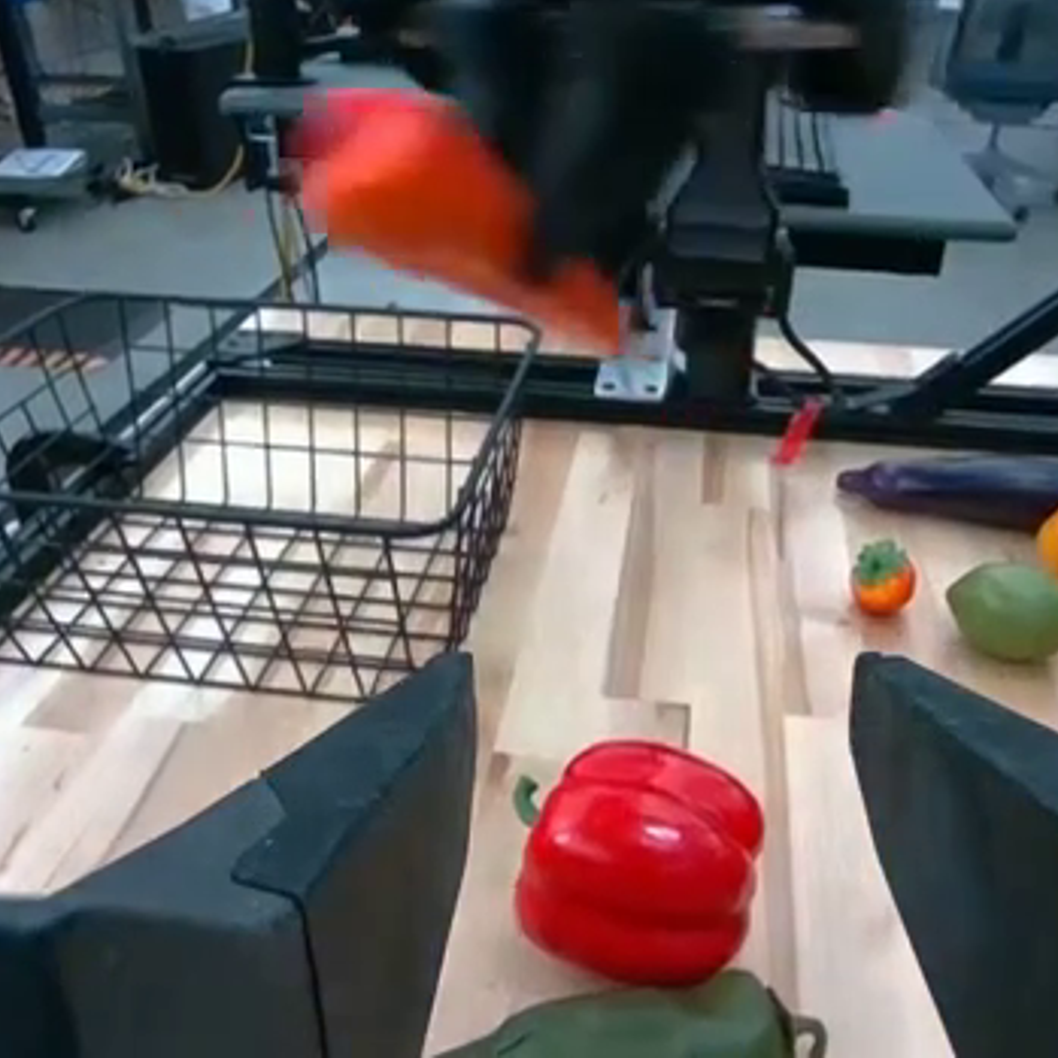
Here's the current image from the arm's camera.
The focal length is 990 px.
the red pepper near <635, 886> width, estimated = 8 centimeters
